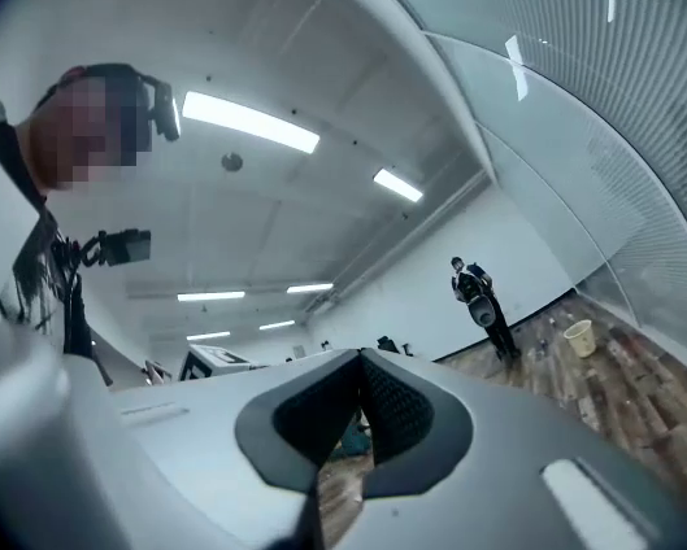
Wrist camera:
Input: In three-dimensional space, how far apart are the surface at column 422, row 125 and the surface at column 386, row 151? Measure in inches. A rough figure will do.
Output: 31 in
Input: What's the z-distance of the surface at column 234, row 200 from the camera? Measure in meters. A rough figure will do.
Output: 2.87 m
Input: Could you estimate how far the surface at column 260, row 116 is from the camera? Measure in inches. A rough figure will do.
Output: 50 in
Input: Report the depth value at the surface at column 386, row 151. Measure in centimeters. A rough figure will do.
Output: 295 cm
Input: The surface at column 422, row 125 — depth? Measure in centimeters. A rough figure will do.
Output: 261 cm
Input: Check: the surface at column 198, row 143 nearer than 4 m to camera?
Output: yes
